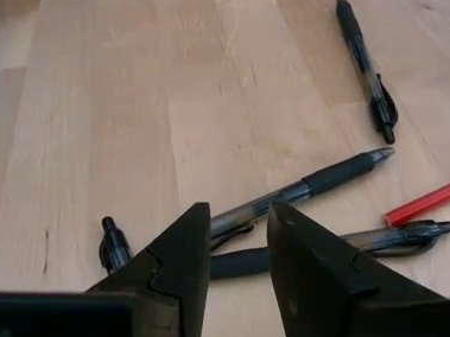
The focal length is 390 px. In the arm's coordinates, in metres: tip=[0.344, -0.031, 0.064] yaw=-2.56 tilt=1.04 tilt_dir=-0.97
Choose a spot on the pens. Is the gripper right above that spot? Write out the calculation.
Pens: at (298, 191)
Where the gripper would land: (235, 302)
Error right in the picture ≈ 0.034 m
Error up in the picture ≈ 0.051 m
Picture right, in the arm's axes = (cos(yaw), sin(yaw)) = (cos(-2.56), sin(-2.56)) = (-0.836, -0.549)
Picture up, in the arm's axes = (-sin(yaw), cos(yaw)) = (0.549, -0.836)
Move = error right × picture right + error up × picture up = 0.034 × (-0.836, -0.549) + 0.051 × (0.549, -0.836) = (0.000, -0.061) m
Target = tip + move = (0.344, -0.031) + (0.000, -0.061) = (0.344, -0.092) m
Length of the move = √(0.000² + (-0.061)²) = 0.061 m
Lined up (within 0.02 m)? 0.061 ≥ 0.02, so no
